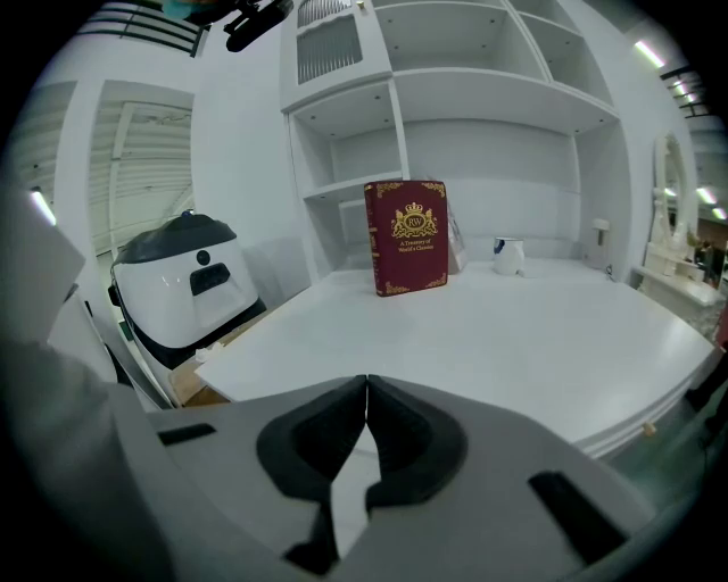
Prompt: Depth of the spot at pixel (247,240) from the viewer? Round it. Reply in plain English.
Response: I'd say 86 centimetres.

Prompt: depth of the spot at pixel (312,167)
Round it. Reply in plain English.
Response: 44 centimetres from the camera.

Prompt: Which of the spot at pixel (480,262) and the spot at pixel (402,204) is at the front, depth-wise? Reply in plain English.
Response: It looks like the spot at pixel (402,204) is nearer.

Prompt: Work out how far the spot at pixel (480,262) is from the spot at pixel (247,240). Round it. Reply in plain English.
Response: Best guess: 115 centimetres.

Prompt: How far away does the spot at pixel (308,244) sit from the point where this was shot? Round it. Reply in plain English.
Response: The spot at pixel (308,244) sits about 46 centimetres away.

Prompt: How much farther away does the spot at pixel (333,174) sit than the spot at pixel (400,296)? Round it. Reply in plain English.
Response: Around 22 centimetres, I think.

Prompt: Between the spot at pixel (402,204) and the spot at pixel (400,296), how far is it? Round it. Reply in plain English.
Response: Somewhere around 18 centimetres.

